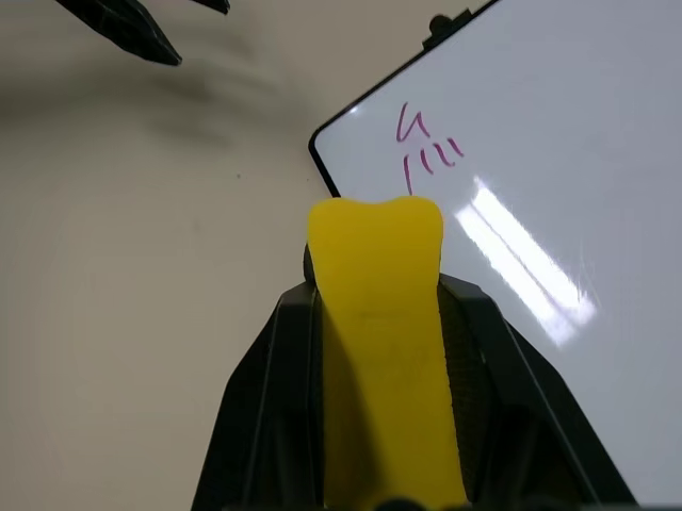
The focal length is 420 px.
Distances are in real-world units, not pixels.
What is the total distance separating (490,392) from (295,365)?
30mm

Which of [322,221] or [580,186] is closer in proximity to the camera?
[322,221]

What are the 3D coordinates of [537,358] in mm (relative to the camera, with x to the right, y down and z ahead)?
(33, 17, 68)

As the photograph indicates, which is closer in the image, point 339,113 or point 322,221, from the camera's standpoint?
point 322,221

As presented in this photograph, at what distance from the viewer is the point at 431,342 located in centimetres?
8.6

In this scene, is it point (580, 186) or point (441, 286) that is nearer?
point (441, 286)

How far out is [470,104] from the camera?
221mm

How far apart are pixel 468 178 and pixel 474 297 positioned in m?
0.142

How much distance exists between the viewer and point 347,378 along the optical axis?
82mm

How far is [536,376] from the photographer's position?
0.065 m

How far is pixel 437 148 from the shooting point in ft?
0.728

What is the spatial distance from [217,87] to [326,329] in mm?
256

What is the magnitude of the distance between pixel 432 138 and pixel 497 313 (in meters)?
0.168

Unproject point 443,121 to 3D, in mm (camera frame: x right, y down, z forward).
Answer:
(58, -72, 226)

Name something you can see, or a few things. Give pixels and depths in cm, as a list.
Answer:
- eraser [383,351]: 8.5 cm

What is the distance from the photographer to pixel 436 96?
9.19 inches

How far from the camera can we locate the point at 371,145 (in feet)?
0.793

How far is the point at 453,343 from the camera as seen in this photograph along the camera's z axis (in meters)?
0.080
